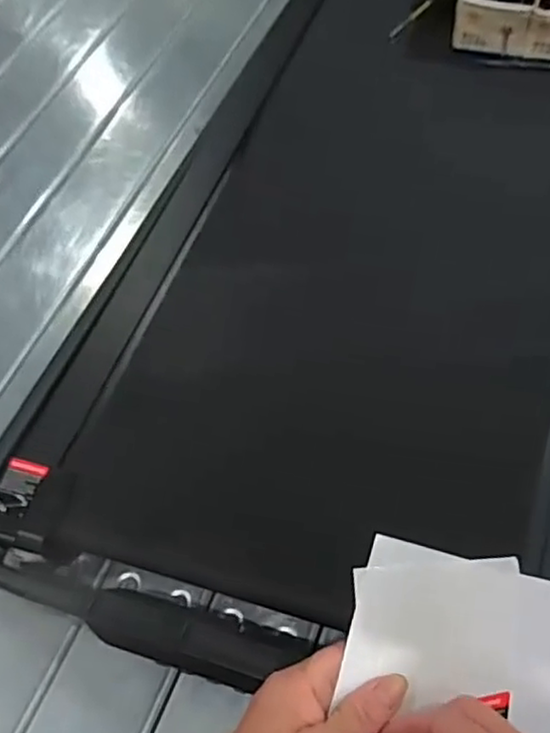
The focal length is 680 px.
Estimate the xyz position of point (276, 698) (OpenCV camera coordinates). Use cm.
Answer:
(0.1, 14.9, 28.3)

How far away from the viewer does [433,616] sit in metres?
0.305

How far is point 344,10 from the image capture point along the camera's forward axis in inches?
38.24

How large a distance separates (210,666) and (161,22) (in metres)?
1.062

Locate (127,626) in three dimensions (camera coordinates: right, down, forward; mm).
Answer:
(-110, 198, 494)

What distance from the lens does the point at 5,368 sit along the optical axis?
0.767m

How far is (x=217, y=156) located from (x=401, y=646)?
2.156ft

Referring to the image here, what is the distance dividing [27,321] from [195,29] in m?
0.607

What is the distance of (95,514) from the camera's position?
564 millimetres

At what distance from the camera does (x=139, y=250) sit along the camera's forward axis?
0.760m

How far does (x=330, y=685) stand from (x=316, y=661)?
13 mm

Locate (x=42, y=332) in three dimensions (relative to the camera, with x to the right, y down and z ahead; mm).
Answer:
(-252, -30, 780)

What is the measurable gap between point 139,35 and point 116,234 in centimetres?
45.2

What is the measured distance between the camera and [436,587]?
1.005 feet

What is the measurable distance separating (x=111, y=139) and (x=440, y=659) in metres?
0.876

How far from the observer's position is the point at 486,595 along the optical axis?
0.999 ft

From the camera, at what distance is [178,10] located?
1.225 m

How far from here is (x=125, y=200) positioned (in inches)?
37.05

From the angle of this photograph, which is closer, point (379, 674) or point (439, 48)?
point (379, 674)
